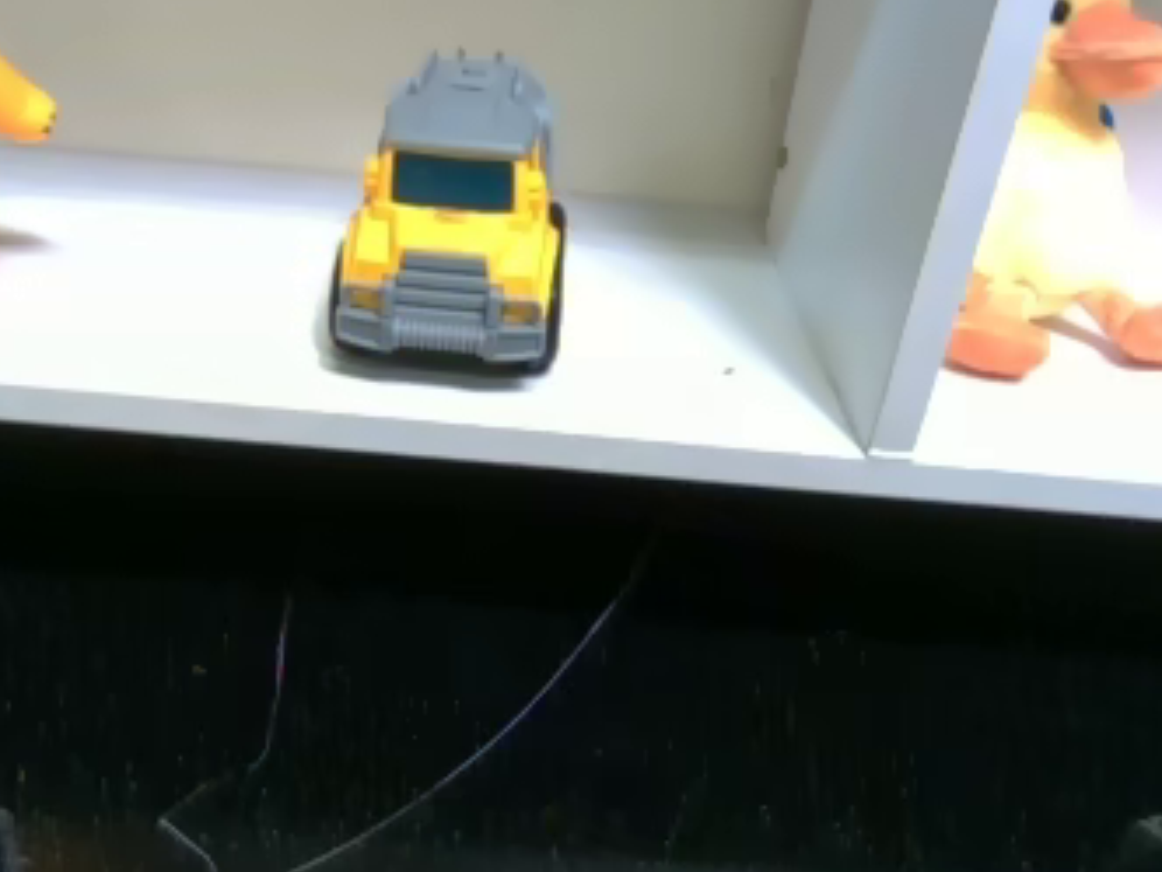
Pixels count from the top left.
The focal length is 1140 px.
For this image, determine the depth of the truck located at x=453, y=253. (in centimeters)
29.3 cm

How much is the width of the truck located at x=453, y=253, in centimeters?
5.4 cm

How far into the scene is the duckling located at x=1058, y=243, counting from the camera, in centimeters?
34.0 cm

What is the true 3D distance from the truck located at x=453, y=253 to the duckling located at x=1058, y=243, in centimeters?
18.7 cm

